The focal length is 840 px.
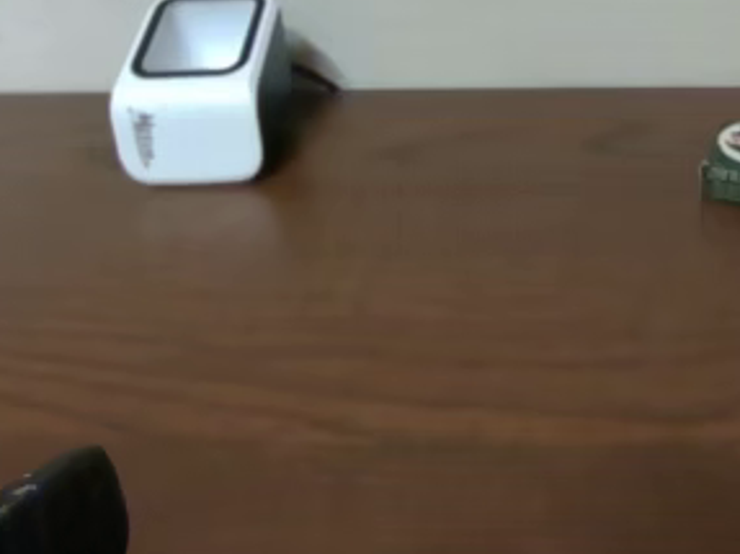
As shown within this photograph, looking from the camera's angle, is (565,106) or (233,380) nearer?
(233,380)

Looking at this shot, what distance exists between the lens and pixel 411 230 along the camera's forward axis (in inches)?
18.11

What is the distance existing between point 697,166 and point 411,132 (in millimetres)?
191

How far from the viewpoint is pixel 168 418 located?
1.214 ft

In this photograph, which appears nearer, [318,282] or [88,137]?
[318,282]

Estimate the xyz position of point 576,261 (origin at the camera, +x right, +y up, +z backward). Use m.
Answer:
(0.104, 0.007, -0.415)

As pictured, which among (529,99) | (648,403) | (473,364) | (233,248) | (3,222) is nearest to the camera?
(648,403)

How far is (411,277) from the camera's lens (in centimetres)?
42.4

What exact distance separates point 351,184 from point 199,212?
0.288 ft

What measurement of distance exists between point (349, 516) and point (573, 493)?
0.080 meters

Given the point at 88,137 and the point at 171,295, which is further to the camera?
the point at 88,137

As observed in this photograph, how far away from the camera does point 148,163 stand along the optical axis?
1.722 ft

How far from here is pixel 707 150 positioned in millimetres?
489

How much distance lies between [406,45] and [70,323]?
0.296 metres

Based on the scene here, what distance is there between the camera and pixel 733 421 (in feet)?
1.027

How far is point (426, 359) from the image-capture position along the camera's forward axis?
0.373 metres

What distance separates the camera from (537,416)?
0.334 m

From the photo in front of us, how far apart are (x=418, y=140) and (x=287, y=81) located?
10.5 centimetres

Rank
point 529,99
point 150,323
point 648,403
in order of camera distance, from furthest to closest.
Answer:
point 529,99
point 150,323
point 648,403

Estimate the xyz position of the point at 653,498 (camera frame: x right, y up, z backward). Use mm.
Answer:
(101, -80, -292)

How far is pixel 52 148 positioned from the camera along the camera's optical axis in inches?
23.97

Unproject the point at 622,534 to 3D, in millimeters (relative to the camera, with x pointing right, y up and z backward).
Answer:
(87, -89, -283)
